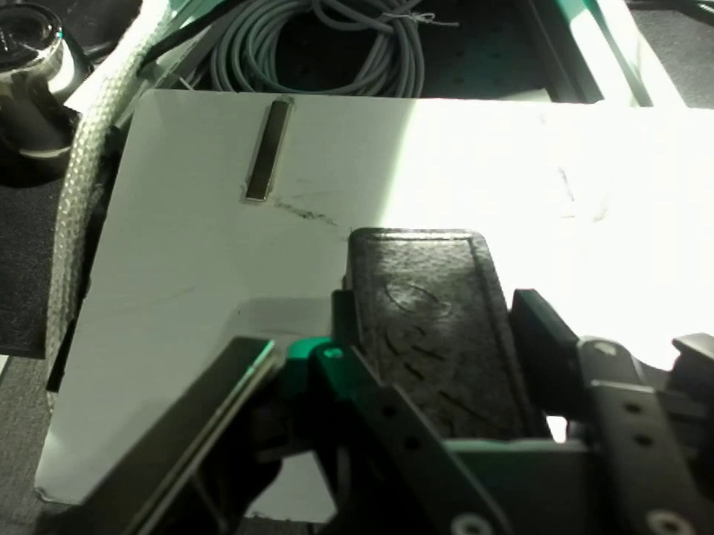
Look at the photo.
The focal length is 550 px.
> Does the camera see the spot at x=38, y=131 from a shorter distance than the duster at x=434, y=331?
No
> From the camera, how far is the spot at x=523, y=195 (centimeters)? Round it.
Approximately 26 cm
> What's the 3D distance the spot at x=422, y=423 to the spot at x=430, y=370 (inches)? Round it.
Approximately 2 in
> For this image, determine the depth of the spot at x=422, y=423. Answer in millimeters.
Approximately 93 mm
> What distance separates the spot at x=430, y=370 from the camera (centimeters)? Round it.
Approximately 15 cm
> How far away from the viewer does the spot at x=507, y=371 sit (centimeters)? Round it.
Approximately 15 cm
